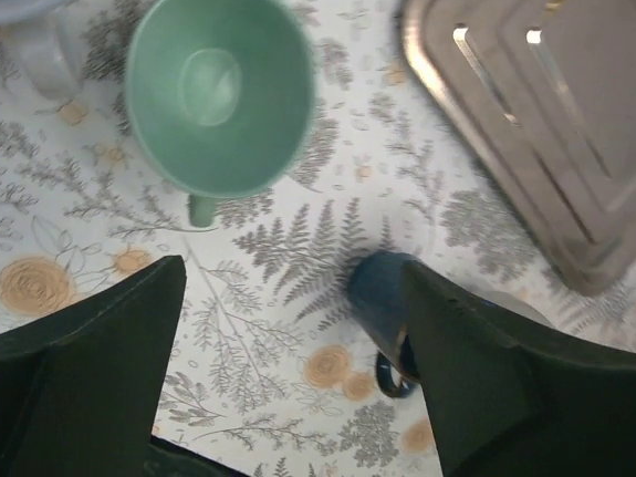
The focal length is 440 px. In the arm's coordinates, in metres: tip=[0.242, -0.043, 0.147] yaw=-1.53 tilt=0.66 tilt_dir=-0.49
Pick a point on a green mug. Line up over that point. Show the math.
Green mug: at (220, 84)
Where the gripper would land: (215, 181)
Gap right in the picture ≈ 0.005 m
Gap up in the picture ≈ 0.057 m
Picture right, in the arm's axes = (cos(yaw), sin(yaw)) = (cos(-1.53), sin(-1.53)) = (0.041, -0.999)
Picture up, in the arm's axes = (-sin(yaw), cos(yaw)) = (0.999, 0.041)
Move = gap right * picture right + gap up * picture up = 0.005 * (0.041, -0.999) + 0.057 * (0.999, 0.041) = (0.057, -0.003) m
Target = tip + move = (0.242, -0.043) + (0.057, -0.003) = (0.299, -0.046) m
Length of the move = sqrt(0.057^2 + (-0.003)^2) = 0.057 m
Lined up already (within 0.02 m)? 0.057 >= 0.02, so no
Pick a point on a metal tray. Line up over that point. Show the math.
Metal tray: at (535, 55)
Where the gripper would land: (215, 181)
Gap right in the picture ≈ 0.233 m
Gap up in the picture ≈ 0.077 m
Picture right, in the arm's axes = (cos(yaw), sin(yaw)) = (cos(-1.53), sin(-1.53)) = (0.041, -0.999)
Picture up, in the arm's axes = (-sin(yaw), cos(yaw)) = (0.999, 0.041)
Move = gap right * picture right + gap up * picture up = 0.233 * (0.041, -0.999) + 0.077 * (0.999, 0.041) = (0.086, -0.230) m
Target = tip + move = (0.242, -0.043) + (0.086, -0.230) = (0.328, -0.273) m
Length of the move = sqrt(0.086^2 + (-0.230)^2) = 0.246 m
Lined up already (within 0.02 m)? 0.246 >= 0.02, so no
